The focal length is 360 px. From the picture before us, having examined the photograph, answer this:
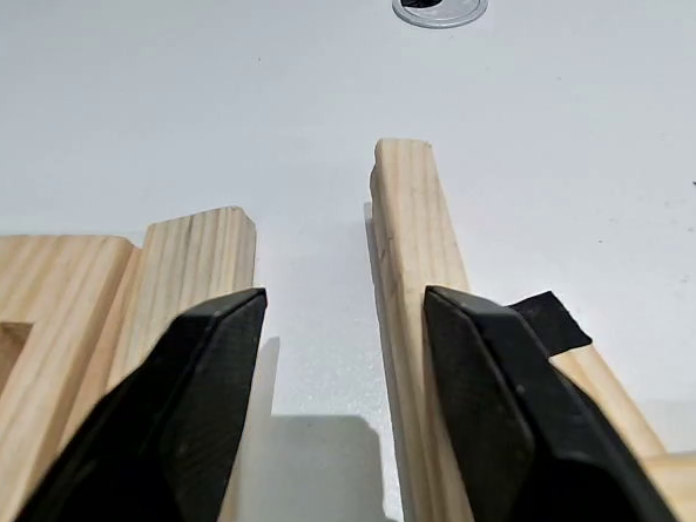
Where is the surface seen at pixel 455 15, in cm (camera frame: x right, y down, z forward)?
(7.1, -16.0, 24.0)

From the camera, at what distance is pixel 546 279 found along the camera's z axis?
0.465 ft

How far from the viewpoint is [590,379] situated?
11.6 cm

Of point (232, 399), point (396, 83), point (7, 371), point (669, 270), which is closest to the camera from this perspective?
point (232, 399)

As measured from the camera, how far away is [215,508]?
0.068m

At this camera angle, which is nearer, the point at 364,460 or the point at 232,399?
the point at 232,399

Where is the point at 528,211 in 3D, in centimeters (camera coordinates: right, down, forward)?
(8.0, -2.2, 15.9)

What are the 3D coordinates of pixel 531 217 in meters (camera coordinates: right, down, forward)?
(0.080, -0.019, 0.157)

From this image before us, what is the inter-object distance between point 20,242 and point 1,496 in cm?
9.0

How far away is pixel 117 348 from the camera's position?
114 mm

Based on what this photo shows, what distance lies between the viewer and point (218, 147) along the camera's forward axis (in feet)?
0.632

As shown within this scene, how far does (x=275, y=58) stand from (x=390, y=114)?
9.1 cm

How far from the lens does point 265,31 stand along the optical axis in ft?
0.809

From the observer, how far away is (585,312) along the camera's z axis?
0.134 meters

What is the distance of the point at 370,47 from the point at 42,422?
9.63 inches

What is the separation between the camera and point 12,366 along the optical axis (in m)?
0.114

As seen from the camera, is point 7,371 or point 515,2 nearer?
point 7,371

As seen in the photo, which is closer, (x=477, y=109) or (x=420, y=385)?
(x=420, y=385)

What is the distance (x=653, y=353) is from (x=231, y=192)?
184 mm

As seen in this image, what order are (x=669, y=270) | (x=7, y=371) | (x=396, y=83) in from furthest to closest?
(x=396, y=83), (x=669, y=270), (x=7, y=371)

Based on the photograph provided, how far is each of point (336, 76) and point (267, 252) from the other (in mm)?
125

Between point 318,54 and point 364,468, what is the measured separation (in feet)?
0.755

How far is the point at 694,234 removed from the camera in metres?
0.148
